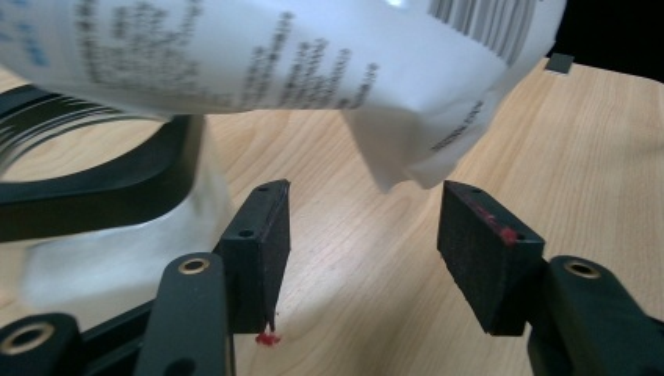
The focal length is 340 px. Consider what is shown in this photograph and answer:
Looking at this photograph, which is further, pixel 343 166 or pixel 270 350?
pixel 343 166

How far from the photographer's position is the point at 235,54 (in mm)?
77

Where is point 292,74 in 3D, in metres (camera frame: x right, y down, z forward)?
(-0.010, -0.027, 0.082)

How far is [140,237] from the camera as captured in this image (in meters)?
0.11

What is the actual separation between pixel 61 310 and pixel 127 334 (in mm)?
88

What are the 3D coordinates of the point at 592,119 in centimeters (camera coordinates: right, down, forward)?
(20.7, -5.5, 26.8)

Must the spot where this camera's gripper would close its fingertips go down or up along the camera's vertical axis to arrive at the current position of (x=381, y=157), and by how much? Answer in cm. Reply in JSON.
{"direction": "up", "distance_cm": 1.8}

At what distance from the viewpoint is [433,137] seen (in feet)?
0.32

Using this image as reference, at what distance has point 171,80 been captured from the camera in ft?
0.27

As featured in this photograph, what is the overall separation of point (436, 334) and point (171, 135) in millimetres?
127

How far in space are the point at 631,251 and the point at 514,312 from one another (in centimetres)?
15.4

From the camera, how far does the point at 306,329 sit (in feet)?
0.47

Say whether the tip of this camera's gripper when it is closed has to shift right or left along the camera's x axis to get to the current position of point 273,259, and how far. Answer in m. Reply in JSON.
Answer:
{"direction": "left", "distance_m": 0.024}

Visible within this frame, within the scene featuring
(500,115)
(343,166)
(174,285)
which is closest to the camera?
(174,285)

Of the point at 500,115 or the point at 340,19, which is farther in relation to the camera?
the point at 500,115

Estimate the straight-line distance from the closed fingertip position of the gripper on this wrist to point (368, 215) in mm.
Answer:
80

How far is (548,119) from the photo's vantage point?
26.7 centimetres

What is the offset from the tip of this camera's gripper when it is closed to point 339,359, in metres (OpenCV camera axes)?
(-0.007, 0.061, 0.022)

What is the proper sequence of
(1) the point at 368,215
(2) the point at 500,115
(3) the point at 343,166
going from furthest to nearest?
(2) the point at 500,115
(3) the point at 343,166
(1) the point at 368,215

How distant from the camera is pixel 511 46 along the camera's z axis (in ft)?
0.30

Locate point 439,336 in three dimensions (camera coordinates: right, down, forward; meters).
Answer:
(0.045, 0.062, 0.142)

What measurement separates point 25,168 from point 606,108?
0.44 metres

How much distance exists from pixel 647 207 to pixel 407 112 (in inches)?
7.84

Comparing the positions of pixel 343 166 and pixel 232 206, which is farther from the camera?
pixel 343 166

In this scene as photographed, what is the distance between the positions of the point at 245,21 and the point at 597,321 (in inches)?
3.40

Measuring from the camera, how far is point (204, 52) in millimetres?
77

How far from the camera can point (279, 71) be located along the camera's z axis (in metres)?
0.08
